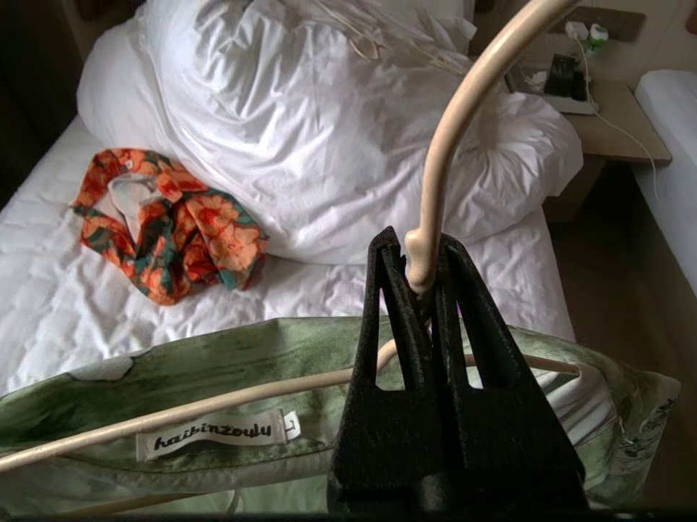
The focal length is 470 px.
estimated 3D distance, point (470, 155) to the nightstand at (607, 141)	2.4 feet
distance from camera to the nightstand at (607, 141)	4.6 feet
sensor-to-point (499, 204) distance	3.1 feet
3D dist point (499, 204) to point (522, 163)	0.4 feet
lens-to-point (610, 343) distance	5.1 feet
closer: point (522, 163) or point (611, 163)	Point (522, 163)
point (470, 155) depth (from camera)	3.1 feet
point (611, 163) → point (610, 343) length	2.4 feet
